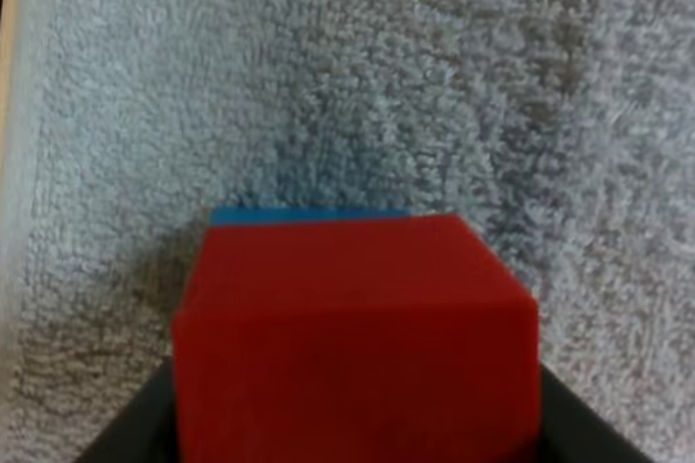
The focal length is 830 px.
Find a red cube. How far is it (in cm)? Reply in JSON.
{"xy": [355, 359], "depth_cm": 8.4}
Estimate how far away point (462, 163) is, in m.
0.172
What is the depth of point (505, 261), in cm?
17.5
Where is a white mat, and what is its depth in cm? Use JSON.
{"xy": [400, 4], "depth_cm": 16.7}
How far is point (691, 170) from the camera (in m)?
0.175
